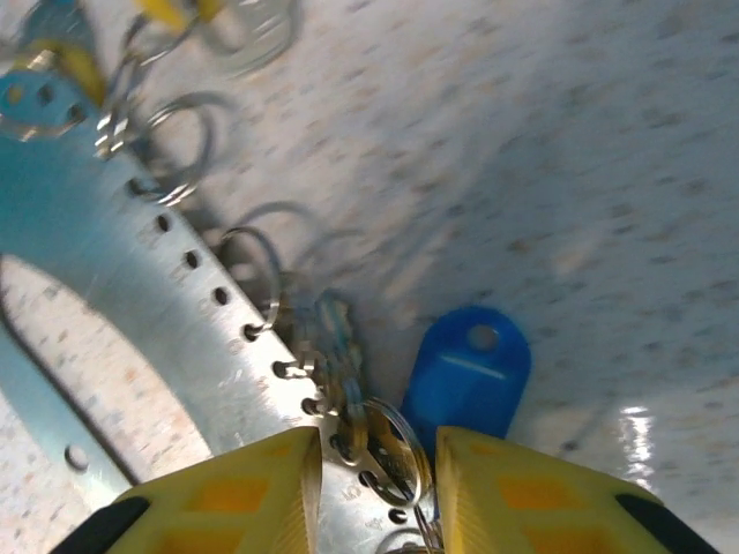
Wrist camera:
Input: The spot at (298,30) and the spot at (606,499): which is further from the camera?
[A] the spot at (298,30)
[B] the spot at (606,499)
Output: [A] the spot at (298,30)
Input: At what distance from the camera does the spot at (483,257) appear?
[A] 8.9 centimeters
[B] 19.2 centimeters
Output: [A] 8.9 centimeters
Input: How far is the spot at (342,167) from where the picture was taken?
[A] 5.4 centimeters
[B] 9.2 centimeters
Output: [B] 9.2 centimeters
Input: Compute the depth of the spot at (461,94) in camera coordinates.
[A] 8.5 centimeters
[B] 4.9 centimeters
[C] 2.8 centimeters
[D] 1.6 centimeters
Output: [A] 8.5 centimeters
